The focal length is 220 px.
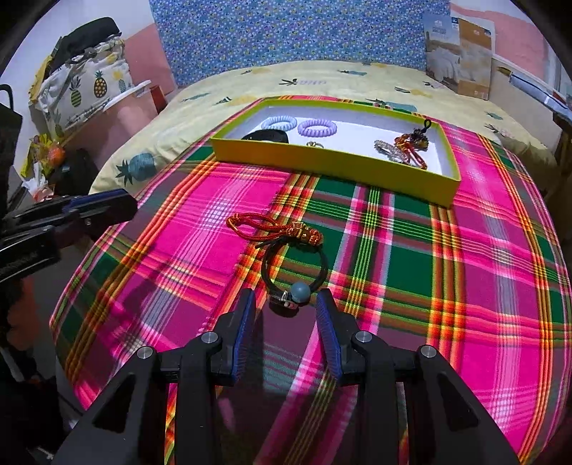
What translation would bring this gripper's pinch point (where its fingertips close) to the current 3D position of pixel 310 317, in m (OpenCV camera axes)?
(0.015, 0.012, 0.003)

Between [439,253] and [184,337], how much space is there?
0.660 feet

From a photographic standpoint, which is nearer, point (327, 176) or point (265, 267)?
point (265, 267)

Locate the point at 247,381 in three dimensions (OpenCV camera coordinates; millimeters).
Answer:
(-22, 84, 110)

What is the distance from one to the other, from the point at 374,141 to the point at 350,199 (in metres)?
0.109

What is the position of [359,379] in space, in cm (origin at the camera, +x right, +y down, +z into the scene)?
(2.7, 5.1, 6.5)

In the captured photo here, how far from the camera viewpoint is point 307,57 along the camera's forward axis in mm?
1009

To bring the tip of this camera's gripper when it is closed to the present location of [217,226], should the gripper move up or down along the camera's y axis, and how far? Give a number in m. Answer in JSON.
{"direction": "up", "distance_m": 0.049}

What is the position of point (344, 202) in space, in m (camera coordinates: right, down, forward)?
(0.052, -0.033, 0.188)

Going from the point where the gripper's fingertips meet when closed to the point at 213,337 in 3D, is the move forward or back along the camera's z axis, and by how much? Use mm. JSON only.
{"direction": "back", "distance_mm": 52}

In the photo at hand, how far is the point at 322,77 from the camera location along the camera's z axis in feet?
2.641

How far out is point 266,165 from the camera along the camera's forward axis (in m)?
0.235

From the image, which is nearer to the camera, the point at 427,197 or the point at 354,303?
the point at 354,303

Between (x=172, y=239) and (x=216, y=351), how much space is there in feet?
0.474

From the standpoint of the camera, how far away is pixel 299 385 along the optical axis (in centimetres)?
10.6

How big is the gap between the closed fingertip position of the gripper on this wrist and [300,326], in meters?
0.019

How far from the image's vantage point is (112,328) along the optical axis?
0.134m

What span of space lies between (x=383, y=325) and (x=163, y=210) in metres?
0.235

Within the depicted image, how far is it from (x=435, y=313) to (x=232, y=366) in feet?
0.430

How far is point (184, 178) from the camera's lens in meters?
0.244

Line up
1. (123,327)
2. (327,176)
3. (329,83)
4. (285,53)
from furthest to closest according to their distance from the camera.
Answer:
(285,53)
(329,83)
(327,176)
(123,327)

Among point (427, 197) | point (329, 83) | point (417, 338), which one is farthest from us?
point (329, 83)

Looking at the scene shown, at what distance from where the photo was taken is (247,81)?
2.822 feet

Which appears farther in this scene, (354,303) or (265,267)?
(265,267)

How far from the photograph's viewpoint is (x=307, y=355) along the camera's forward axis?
0.118 m

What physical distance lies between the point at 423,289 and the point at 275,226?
0.400ft

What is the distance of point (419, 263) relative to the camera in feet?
0.467
